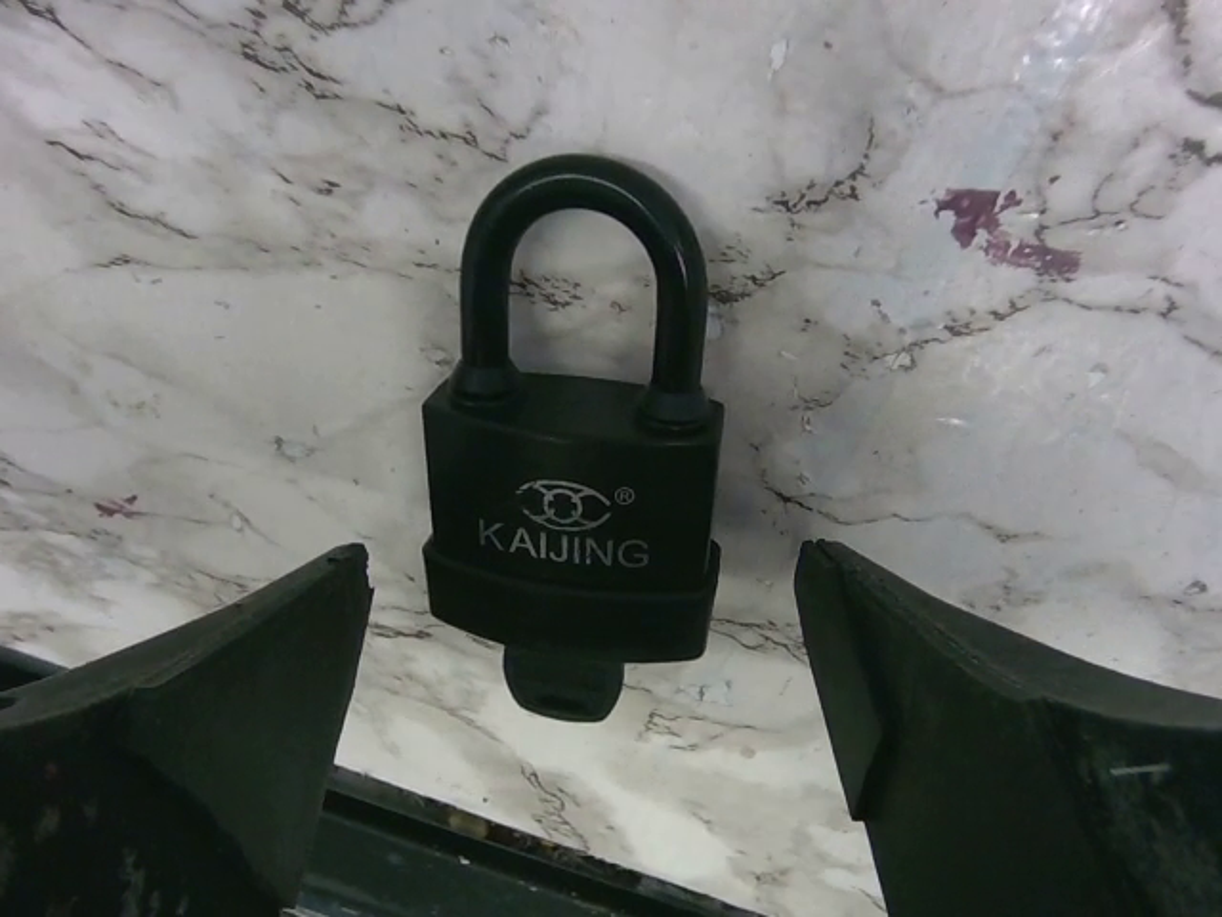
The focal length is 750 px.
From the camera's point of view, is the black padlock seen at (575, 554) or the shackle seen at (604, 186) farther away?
It would be the black padlock.

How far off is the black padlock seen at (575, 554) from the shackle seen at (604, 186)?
Best guess: 6.2 centimetres.

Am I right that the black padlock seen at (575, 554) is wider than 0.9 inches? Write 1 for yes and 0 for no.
1

